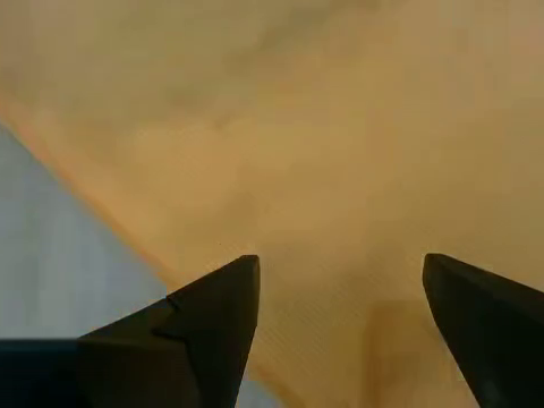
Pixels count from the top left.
1. How much farther from the camera is the spot at pixel (59, 246) than the spot at pixel (481, 316)?
6.7 centimeters
2. What is the distance between the spot at pixel (265, 49) and the spot at pixel (59, 246), measured point to point?
11.0 centimeters
3. Say whether the spot at pixel (432, 147) is located less than 7 centimeters from the camera that shot this. (yes/no)
no
4. Estimate the camera's range to the spot at pixel (56, 52).
16.2 centimeters
